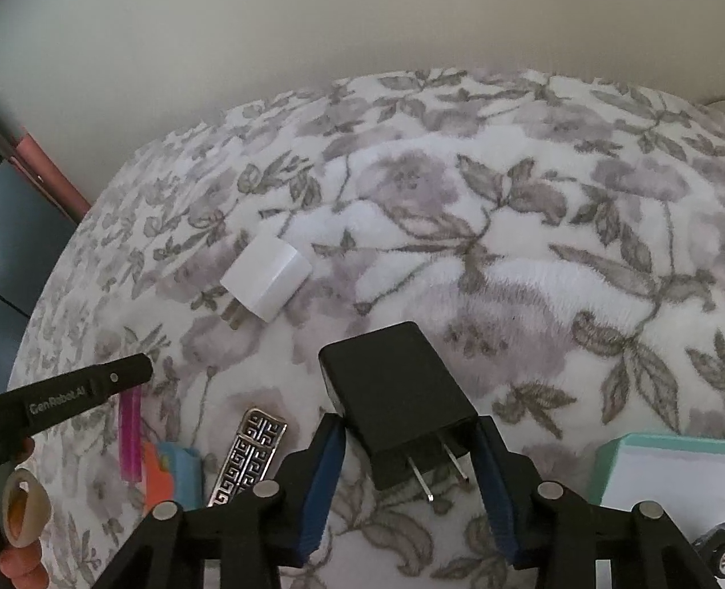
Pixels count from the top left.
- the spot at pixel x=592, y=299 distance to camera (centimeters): 14
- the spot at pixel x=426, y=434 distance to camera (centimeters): 10
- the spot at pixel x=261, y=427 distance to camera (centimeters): 15
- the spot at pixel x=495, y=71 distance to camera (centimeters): 28
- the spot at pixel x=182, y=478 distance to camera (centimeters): 15
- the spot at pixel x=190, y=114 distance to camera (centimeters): 53
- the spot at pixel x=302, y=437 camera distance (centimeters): 16
